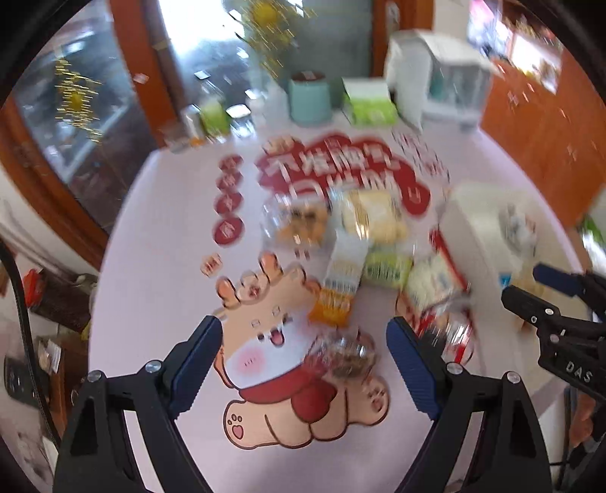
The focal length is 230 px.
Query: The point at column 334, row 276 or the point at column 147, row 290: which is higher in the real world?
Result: The point at column 334, row 276
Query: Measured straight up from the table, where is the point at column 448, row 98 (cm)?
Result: 12.6 centimetres
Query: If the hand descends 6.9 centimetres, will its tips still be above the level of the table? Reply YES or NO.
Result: YES
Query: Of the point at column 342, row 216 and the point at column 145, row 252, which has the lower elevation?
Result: The point at column 145, row 252
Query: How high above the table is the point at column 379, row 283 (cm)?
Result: 1.5 centimetres
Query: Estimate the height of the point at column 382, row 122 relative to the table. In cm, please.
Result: 1.6 centimetres
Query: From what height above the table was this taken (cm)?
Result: 29.1 centimetres
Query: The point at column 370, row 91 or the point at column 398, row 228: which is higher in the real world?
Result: The point at column 370, row 91
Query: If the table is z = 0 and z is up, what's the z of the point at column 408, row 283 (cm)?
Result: 1.5 centimetres
